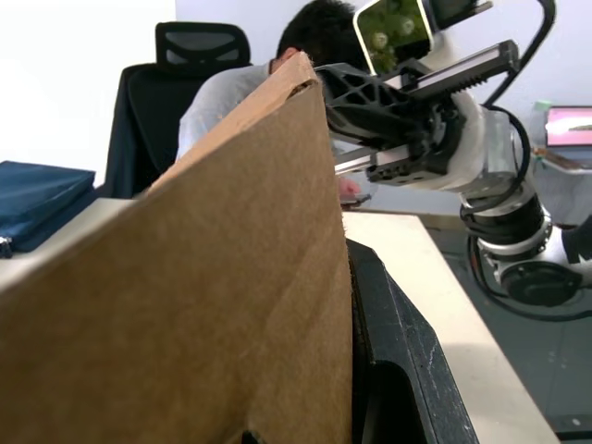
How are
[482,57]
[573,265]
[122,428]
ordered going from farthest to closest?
1. [573,265]
2. [482,57]
3. [122,428]

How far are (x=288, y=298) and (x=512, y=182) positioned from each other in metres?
0.256

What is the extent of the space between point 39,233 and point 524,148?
0.689 metres

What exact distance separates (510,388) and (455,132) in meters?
0.284

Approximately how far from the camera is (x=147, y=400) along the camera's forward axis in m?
0.058

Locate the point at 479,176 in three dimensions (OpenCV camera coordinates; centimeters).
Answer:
(12.2, -2.9, 23.3)

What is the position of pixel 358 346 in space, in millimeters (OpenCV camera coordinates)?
(12, 24, 68)

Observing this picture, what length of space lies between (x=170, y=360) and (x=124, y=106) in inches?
41.46

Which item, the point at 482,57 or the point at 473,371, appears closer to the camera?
the point at 482,57

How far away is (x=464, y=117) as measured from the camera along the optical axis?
7.44 inches

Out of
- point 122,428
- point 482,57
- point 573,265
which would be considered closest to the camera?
point 122,428

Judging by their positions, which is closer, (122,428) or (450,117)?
(122,428)

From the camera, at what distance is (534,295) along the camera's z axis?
32.8 centimetres

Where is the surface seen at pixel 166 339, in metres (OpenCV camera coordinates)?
(-0.021, 0.020, 0.059)

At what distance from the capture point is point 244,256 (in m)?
0.064

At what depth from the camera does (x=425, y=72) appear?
0.609 ft

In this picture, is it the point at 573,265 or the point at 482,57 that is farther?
the point at 573,265

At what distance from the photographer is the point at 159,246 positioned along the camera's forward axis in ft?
0.202

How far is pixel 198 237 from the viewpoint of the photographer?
0.205 ft

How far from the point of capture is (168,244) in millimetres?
62

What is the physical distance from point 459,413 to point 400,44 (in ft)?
0.640

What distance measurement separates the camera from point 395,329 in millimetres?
66

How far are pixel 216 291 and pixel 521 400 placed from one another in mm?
379
